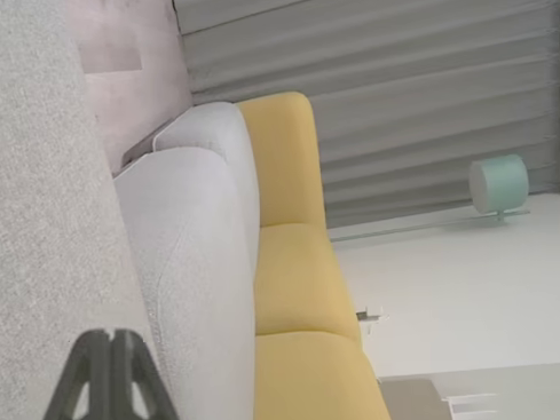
1. Calculate the distance from the spot at pixel column 514, row 84 to the spot at pixel column 476, row 28. Give it in feet. Digits only.
1.3
2. What's the distance from my viewpoint to the spot at pixel column 521, row 332? Give it in feet. Digits only.
7.6
3. In terms of distance to the camera, which is greater: the spot at pixel column 476, row 28 or the spot at pixel column 515, row 298?
spot at pixel column 476, row 28
4. What distance is the spot at pixel column 370, row 381 from the camera at? Give it in feet. Digits only.
5.1
5. What depth does the camera see the spot at pixel column 514, row 84 at? Give it in feet. Digits only.
12.3
6. Guess how far the spot at pixel column 40, row 338 is from the lens. Give it in feet. Digits only.
0.7
7. distance camera the spot at pixel column 117, row 44
Give it in feet. Digits only.
6.4
